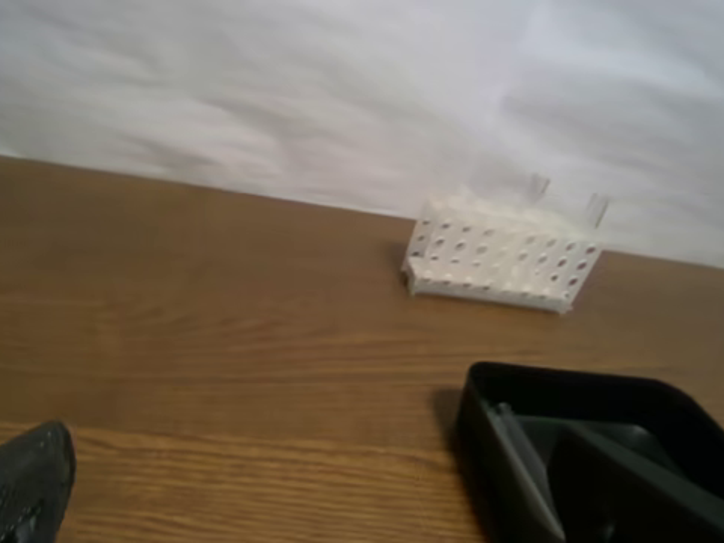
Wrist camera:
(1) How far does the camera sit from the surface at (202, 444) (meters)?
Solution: about 0.283 meters
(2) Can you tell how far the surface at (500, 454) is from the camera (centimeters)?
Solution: about 29.3 centimeters
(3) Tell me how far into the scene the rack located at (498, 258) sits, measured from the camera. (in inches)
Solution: about 19.7 inches
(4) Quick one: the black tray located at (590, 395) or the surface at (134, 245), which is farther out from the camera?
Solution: the surface at (134, 245)
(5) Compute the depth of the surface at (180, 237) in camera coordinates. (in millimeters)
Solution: about 479 millimeters
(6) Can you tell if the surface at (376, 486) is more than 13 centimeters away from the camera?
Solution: yep
